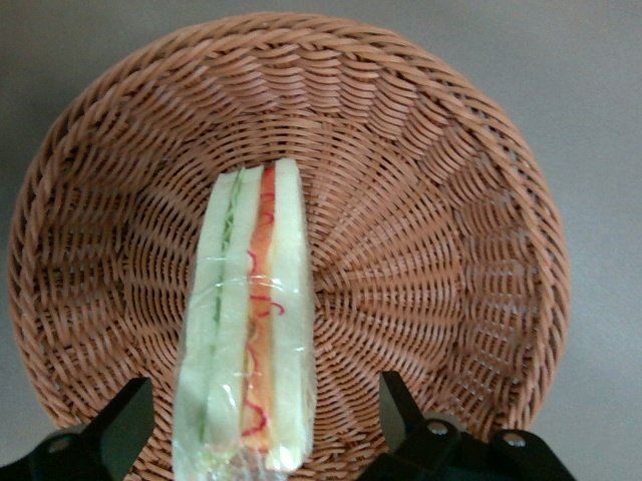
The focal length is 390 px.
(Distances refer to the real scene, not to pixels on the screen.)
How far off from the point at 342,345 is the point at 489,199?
12.3 centimetres

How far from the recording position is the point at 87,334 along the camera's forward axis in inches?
9.28

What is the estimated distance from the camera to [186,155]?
0.751ft

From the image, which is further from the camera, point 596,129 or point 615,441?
point 615,441

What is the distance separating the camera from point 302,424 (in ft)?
0.470

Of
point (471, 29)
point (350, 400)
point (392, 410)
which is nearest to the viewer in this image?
point (392, 410)

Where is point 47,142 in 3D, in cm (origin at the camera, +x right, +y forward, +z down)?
(-13.5, 18.9, -5.0)

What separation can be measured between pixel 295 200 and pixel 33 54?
189mm

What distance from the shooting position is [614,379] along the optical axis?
0.864 ft

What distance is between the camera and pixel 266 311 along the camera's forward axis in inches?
6.30

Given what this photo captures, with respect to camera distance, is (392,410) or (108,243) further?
(108,243)

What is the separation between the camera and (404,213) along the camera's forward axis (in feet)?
0.752

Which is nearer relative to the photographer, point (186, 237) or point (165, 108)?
point (165, 108)

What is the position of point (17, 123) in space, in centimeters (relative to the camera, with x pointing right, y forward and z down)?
(-19.1, 24.1, -7.6)

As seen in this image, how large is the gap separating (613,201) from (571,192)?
0.027 m

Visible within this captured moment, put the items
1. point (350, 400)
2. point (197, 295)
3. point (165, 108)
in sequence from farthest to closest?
1. point (350, 400)
2. point (165, 108)
3. point (197, 295)

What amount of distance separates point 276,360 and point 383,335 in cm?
10.8

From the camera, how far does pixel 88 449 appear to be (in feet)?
0.344

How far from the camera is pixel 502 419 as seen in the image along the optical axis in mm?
211

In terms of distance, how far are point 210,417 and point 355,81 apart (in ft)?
0.539

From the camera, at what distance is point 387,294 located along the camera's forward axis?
0.772 ft

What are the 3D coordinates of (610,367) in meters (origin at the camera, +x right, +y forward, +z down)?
(0.194, 0.262, 0.082)

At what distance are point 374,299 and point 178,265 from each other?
0.124 metres
